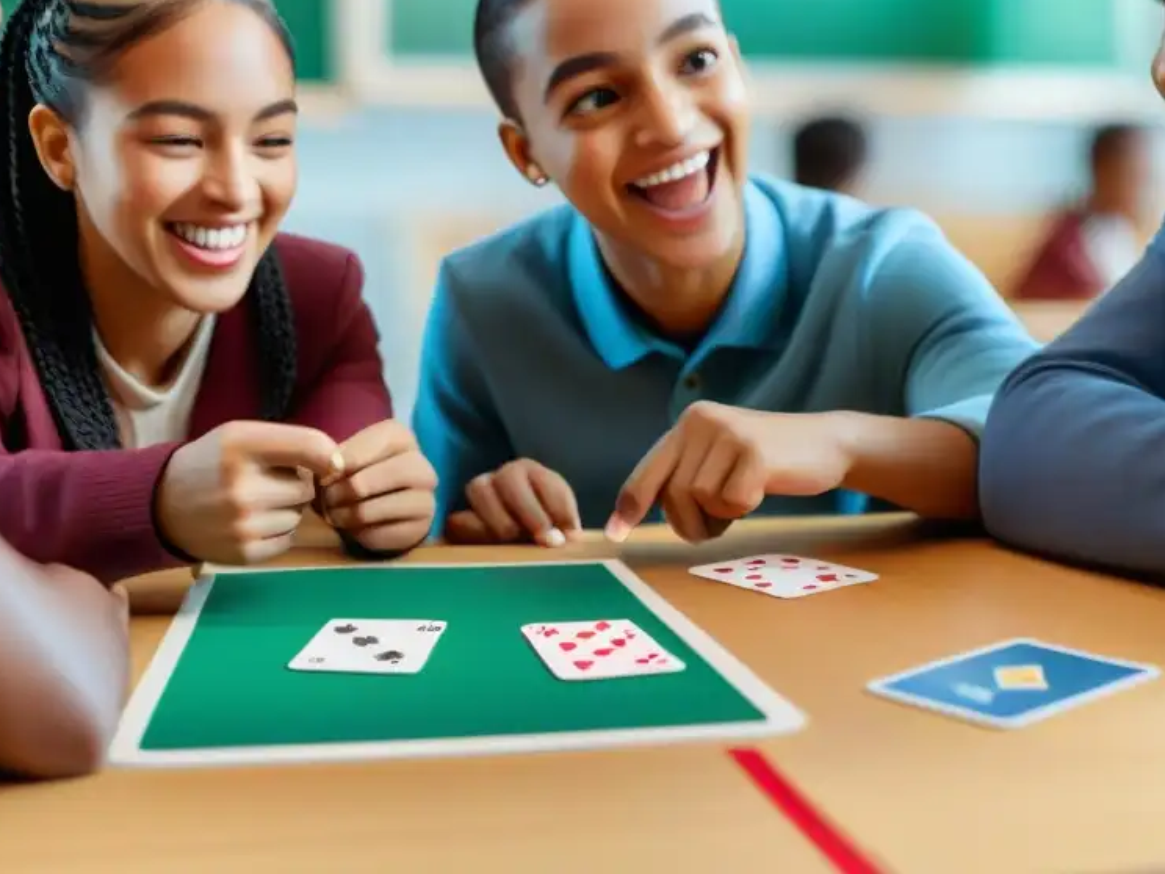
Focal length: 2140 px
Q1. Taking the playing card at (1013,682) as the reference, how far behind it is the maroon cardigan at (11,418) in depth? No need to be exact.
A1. 29 centimeters.

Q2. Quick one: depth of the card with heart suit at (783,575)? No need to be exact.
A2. 109 centimeters.

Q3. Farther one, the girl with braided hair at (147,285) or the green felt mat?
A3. The girl with braided hair.

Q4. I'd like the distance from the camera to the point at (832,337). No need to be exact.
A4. 138 centimeters.

